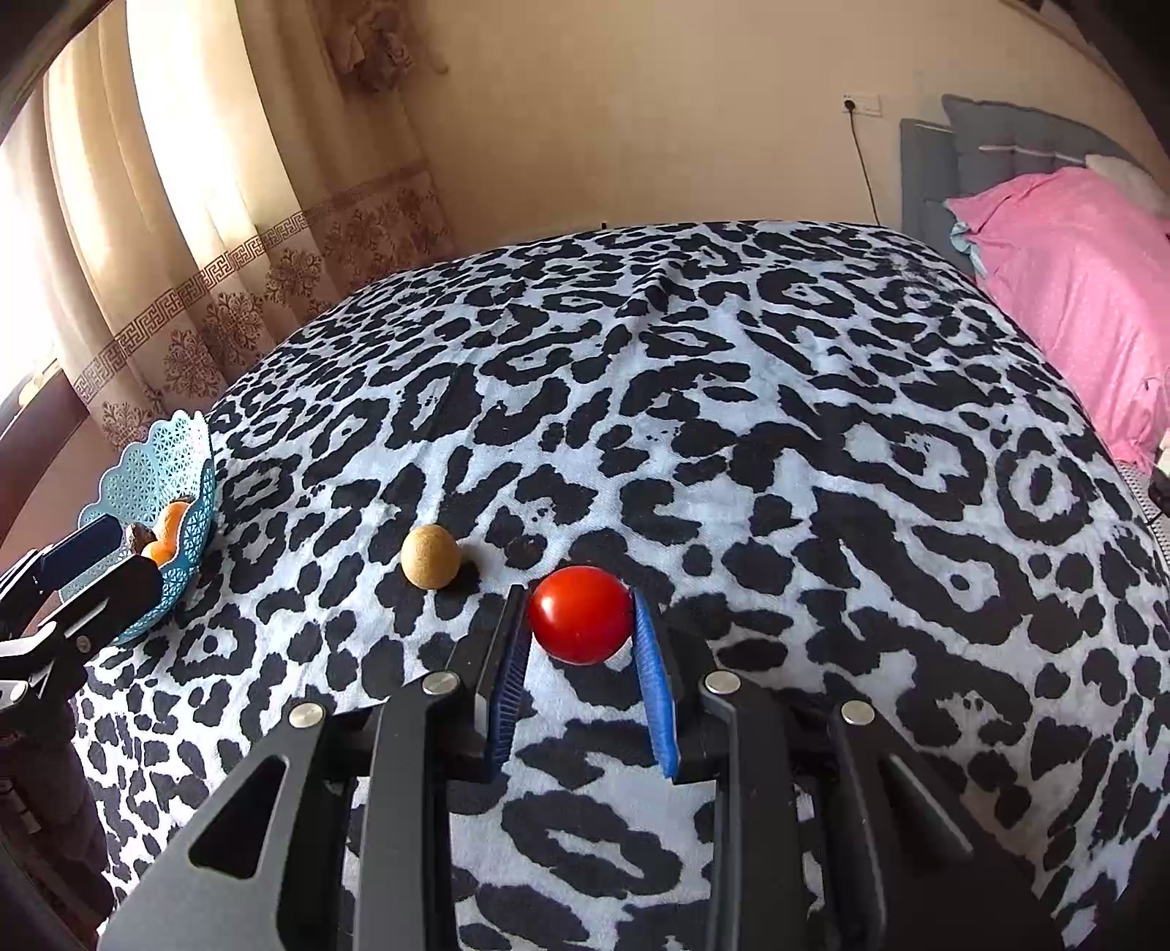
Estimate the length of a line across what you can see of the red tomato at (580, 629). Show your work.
Actual size ≈ 2.6 cm
Endpoints: (580, 565), (580, 664)
Size in the image = 664 - 565 = 99 px
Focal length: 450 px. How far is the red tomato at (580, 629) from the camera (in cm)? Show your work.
Depth = focal length × actual size / size in the image = 450 × 2.6 / 99 = 11.8 cm
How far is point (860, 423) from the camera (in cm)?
18.7
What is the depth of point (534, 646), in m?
0.158
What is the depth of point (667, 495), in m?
0.188
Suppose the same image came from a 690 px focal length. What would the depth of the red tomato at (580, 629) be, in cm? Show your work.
Depth = focal length × actual size / size in the image = 690 × 2.6 / 99 = 18.1 cm
